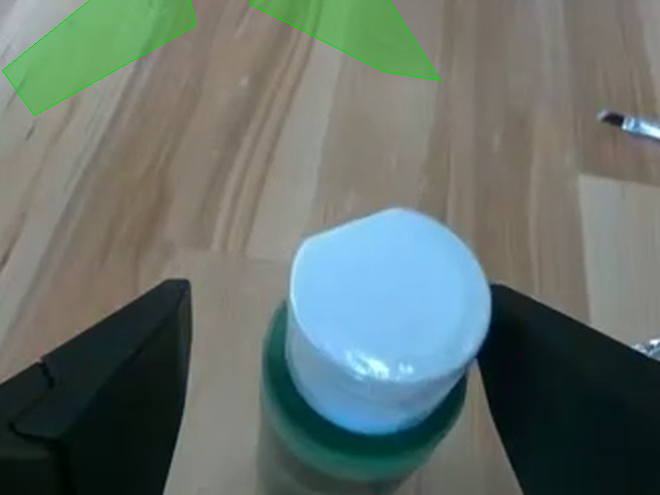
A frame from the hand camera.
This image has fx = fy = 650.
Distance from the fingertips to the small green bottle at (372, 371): three centimetres.
